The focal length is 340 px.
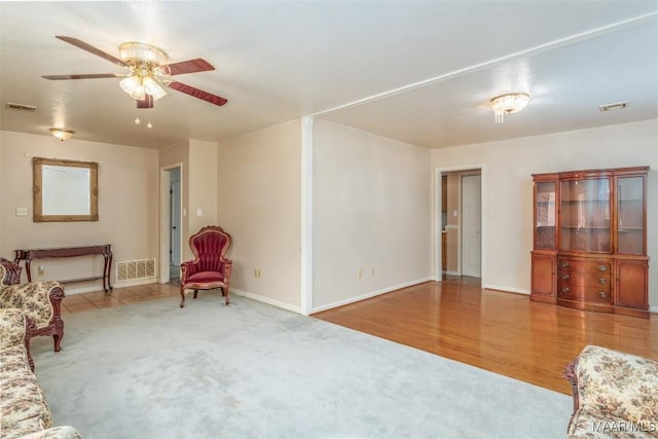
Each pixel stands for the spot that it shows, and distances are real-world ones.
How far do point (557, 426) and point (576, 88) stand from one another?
2922 mm

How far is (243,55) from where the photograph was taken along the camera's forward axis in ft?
8.38

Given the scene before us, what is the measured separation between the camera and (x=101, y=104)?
12.2 ft

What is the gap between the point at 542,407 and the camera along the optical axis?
2199 millimetres

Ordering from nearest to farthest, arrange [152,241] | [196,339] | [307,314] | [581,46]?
[581,46] → [196,339] → [307,314] → [152,241]

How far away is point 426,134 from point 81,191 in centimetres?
552

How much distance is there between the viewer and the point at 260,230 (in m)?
4.94

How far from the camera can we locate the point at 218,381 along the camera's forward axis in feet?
8.39

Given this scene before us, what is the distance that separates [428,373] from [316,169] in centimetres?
271

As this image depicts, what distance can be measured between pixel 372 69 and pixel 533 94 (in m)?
1.77

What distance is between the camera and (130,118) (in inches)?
169

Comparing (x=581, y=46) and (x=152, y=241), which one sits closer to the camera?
(x=581, y=46)

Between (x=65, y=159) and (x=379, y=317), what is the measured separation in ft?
17.5

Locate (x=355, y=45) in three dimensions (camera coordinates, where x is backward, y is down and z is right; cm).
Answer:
(-243, -123, 18)

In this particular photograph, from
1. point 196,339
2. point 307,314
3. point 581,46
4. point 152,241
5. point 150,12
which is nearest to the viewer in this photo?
point 150,12

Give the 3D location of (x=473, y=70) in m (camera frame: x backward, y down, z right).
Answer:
(-2.82, -1.22, 1.18)

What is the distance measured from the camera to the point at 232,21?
2.10 meters

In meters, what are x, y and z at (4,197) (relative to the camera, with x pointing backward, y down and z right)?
(-4.91, -0.31, -4.62)

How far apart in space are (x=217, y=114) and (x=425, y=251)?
13.8 ft

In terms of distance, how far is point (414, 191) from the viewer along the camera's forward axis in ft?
19.9

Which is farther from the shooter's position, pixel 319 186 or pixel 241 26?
pixel 319 186

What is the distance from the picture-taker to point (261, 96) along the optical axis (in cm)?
347

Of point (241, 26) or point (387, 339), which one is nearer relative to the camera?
point (241, 26)
